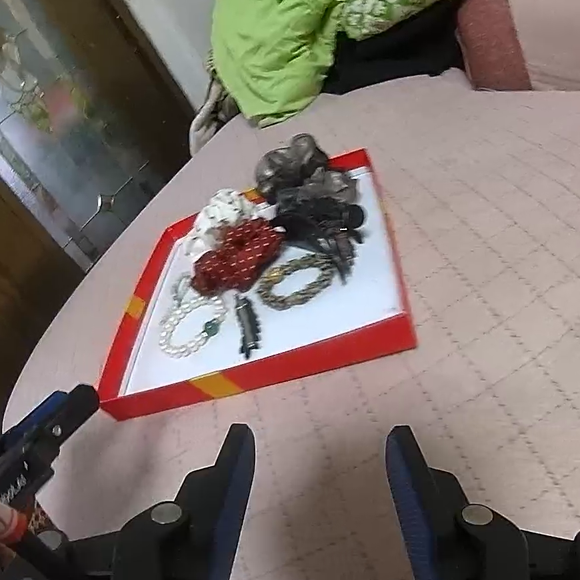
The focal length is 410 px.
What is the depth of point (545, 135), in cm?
36.3
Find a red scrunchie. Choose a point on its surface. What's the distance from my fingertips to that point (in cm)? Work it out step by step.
Where the fingertips would meet: at (322, 443), depth ~ 12.9 cm
Red scrunchie: at (249, 247), depth ~ 34.5 cm
Forward = object depth - fingertip depth = 34.5 - 12.9 = 21.6 cm
Right of the fingertips ~ -6.1 cm
Down from the fingertips ~ -10.8 cm
Distance = sqrt(forward**2 + right**2 + down**2) = sqrt(21.6**2 + (-6.1)**2 + (-10.8)**2) = 24.9 cm
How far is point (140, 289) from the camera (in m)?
0.412
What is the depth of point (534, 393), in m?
0.205
